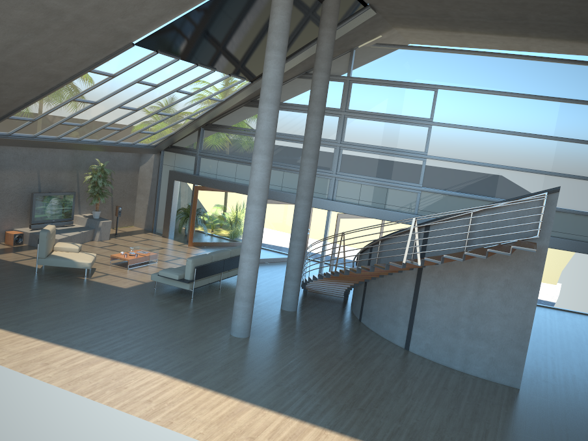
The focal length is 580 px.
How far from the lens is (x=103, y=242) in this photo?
1740 cm

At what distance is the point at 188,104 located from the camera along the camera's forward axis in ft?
52.6

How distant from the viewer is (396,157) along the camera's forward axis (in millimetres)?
15861

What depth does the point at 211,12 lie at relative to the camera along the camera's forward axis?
11.0 m

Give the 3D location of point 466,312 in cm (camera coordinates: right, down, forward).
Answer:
(317, 169, 1060)

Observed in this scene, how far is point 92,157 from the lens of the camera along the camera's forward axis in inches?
719

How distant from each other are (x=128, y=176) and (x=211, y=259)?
793cm

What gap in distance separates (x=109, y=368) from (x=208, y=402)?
177cm

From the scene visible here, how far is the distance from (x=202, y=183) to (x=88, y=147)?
11.9 ft

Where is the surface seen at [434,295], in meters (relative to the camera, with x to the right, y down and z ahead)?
(2.68, 1.44, 11.02)

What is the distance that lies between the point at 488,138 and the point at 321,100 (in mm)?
5272

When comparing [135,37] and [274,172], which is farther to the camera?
[274,172]

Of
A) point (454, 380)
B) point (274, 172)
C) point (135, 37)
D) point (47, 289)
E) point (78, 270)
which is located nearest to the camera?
point (454, 380)

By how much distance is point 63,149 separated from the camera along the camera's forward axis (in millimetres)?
17142

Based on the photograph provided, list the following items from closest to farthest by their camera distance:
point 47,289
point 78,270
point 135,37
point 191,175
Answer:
1. point 135,37
2. point 47,289
3. point 78,270
4. point 191,175

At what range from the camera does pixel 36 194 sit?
16.0 metres

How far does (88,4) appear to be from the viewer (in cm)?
948

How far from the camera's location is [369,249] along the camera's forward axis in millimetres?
12922

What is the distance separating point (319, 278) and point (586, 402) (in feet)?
17.7

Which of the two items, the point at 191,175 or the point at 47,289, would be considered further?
the point at 191,175

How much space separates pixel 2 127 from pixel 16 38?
420cm

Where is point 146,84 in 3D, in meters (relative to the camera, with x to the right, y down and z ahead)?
(-3.44, -3.19, 13.50)

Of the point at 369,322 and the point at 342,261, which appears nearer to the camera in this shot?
the point at 369,322
